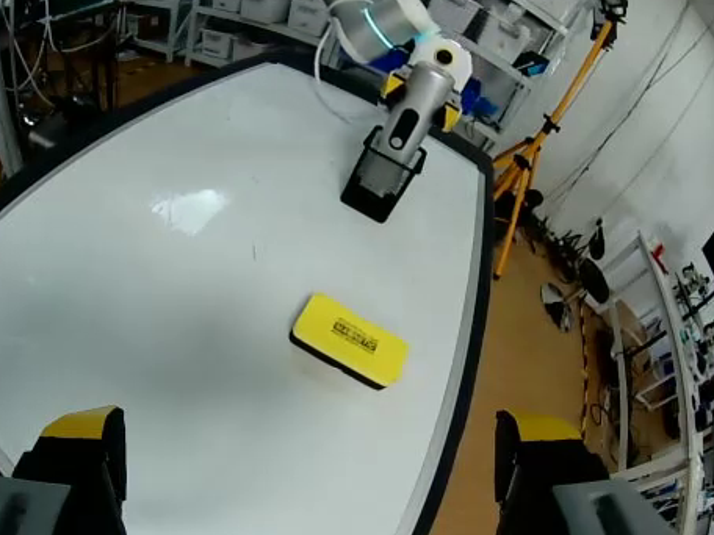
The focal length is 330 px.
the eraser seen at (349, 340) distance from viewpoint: 302 millimeters
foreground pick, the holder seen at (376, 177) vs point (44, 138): The holder seen at (376, 177)
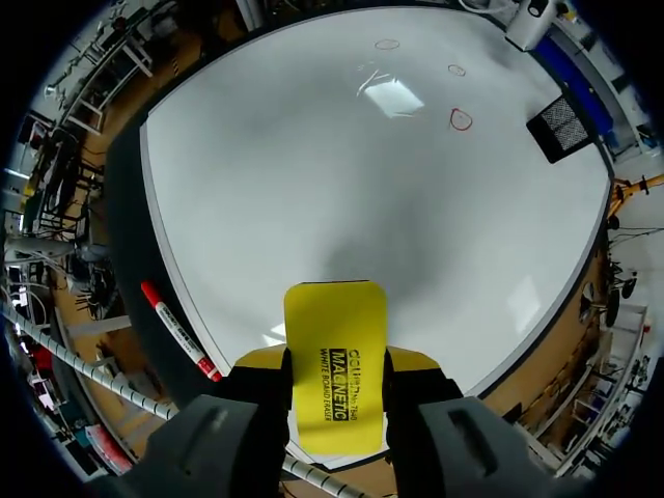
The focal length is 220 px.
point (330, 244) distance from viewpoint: 182 millimeters
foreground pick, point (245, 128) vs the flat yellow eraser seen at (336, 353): The flat yellow eraser seen at (336, 353)
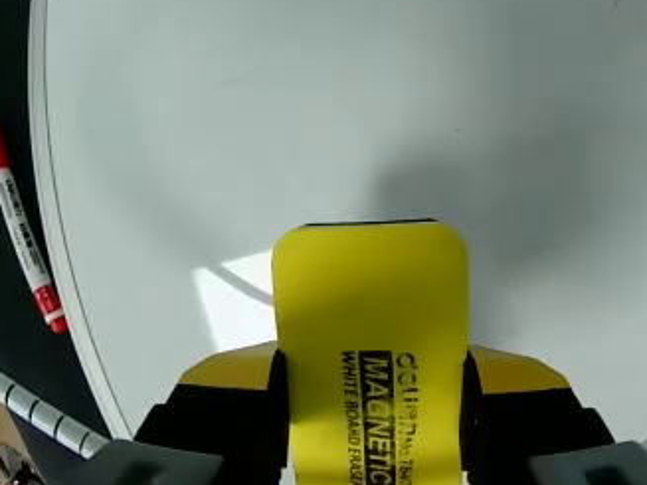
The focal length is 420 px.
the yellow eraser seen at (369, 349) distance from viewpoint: 97 millimeters
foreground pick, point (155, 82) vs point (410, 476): Point (410, 476)
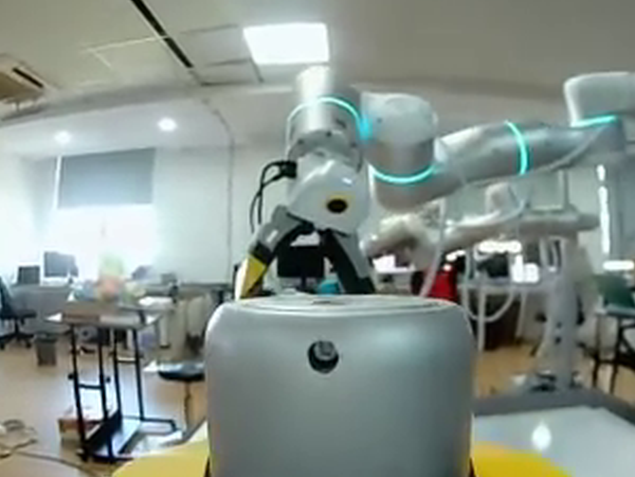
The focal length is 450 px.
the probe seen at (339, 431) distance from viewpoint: 67 millimeters
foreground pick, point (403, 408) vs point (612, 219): Point (403, 408)
